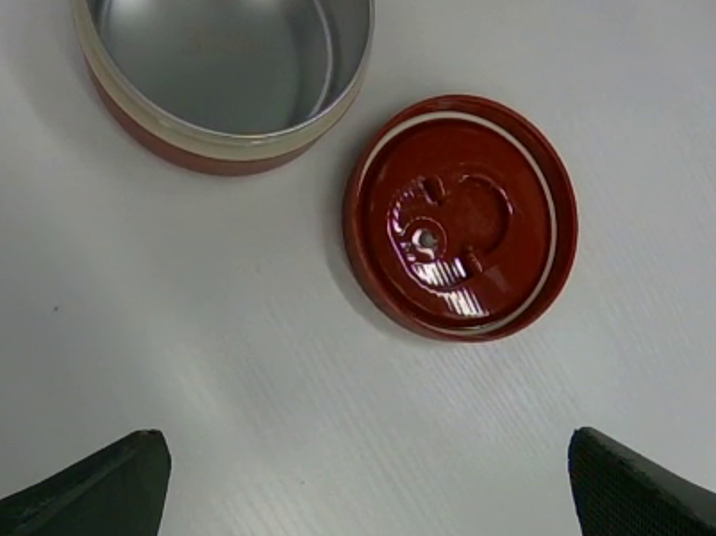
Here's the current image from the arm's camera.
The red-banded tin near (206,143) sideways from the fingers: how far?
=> 6 cm to the left.
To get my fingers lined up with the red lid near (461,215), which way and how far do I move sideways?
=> 5 cm to the right.
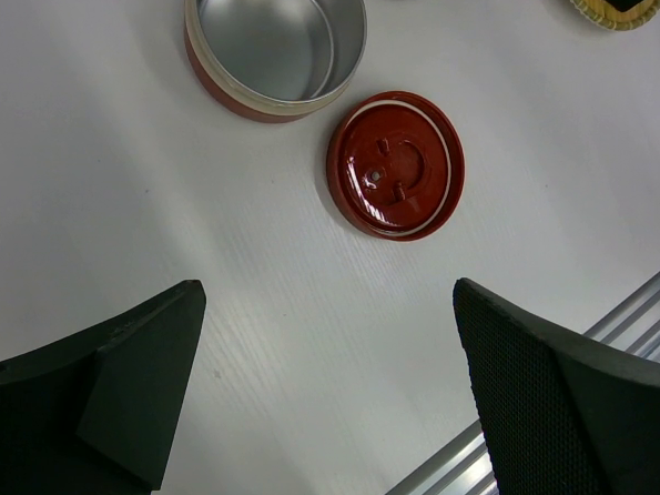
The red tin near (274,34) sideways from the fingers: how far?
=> 4 cm to the left.
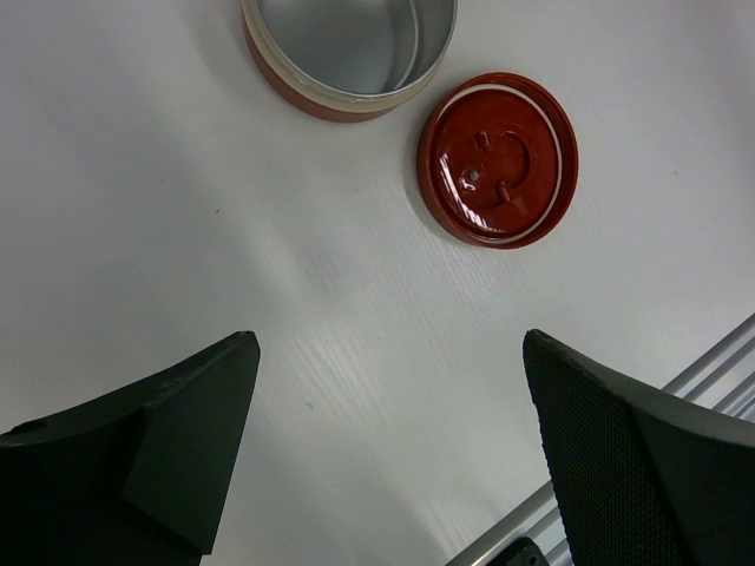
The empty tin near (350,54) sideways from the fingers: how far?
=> 2 cm to the left.
